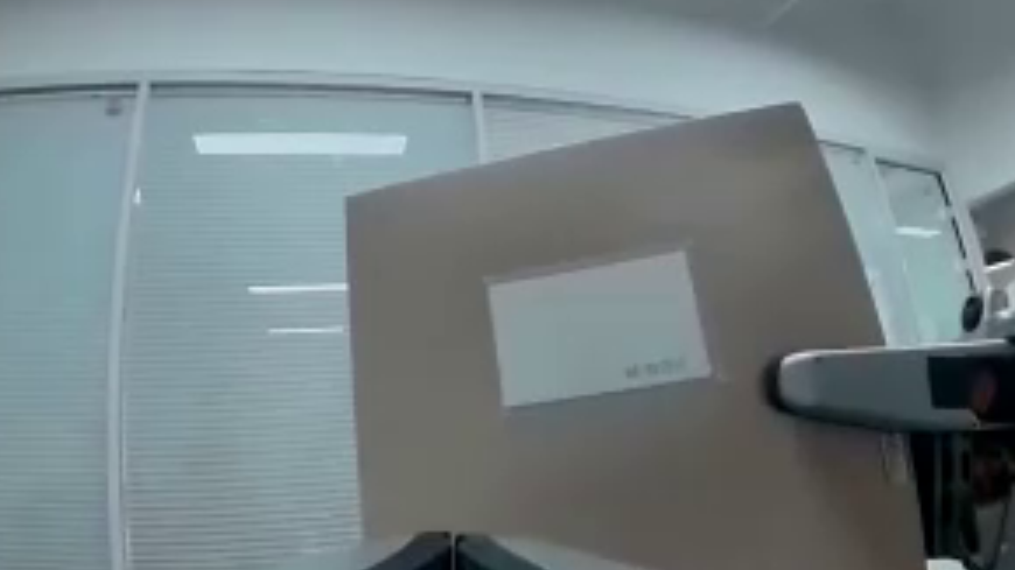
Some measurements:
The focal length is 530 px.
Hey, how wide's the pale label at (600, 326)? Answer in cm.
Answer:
Close to 5.4 cm.
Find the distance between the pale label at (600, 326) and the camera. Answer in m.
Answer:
Somewhere near 0.218 m.
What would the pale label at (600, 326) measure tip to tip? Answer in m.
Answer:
I'd guess 0.088 m.
